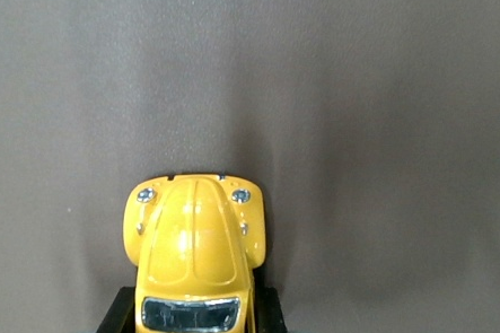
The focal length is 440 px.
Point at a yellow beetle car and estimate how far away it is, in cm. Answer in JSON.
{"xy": [194, 236], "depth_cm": 13.2}
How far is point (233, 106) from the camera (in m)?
0.15
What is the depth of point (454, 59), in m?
0.14
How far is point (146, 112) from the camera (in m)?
0.15
